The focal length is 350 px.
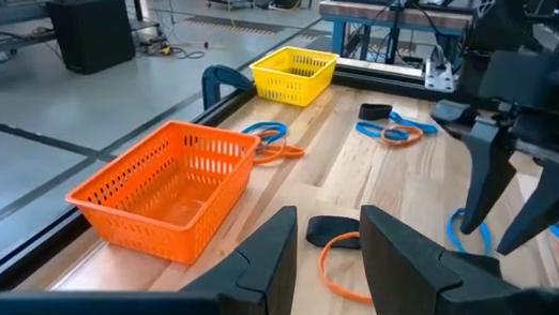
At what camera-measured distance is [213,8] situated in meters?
5.54

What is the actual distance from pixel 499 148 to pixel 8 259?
0.40 meters

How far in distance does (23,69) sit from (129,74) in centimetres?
92.9

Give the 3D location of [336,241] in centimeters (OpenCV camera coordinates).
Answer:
(5.2, 7.6, 30.9)

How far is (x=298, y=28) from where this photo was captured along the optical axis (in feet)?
15.81

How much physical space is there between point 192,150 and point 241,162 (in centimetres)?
9.2

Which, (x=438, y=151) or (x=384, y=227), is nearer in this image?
(x=384, y=227)

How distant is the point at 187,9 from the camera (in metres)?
5.33

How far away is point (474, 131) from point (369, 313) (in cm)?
16.7

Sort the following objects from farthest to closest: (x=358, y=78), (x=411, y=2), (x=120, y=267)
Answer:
(x=411, y=2) > (x=358, y=78) > (x=120, y=267)

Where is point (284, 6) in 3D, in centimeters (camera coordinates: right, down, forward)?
(9.0, -249.6, 578.2)

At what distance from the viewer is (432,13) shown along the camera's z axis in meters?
1.49

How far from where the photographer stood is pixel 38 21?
3.47 m

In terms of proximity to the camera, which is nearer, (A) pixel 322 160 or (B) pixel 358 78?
(A) pixel 322 160

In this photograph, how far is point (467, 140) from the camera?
275 millimetres

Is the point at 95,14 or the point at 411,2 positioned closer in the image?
the point at 411,2

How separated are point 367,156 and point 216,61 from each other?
10.976 ft

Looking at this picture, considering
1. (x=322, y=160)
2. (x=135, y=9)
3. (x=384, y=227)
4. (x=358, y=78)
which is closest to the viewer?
(x=384, y=227)

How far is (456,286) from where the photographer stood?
57mm

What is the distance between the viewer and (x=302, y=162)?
439 mm

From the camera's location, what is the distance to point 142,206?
0.36m

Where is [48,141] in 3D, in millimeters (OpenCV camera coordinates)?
(-1396, -94, 2180)

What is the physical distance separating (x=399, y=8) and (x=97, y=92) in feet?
7.83
